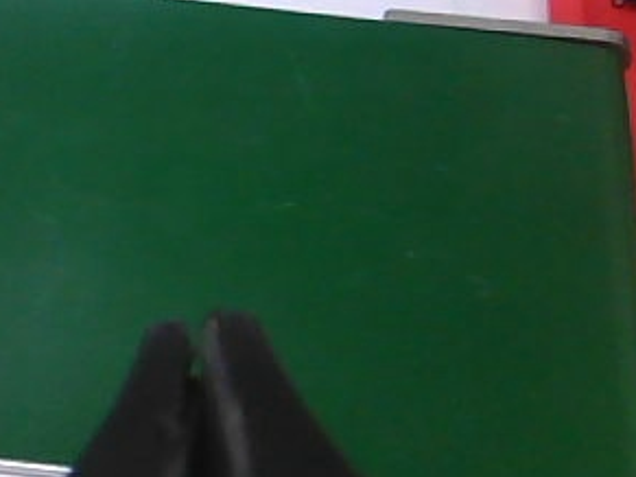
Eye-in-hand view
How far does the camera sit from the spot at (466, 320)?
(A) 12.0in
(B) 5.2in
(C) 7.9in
(A)
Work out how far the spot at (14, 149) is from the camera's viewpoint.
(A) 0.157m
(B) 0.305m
(B)
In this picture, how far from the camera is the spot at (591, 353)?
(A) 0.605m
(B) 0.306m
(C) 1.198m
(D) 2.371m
(B)
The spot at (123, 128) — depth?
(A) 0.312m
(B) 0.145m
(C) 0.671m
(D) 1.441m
(A)
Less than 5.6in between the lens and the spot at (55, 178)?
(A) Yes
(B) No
(B)
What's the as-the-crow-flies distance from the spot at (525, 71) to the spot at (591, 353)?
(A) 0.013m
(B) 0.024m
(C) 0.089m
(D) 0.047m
(C)
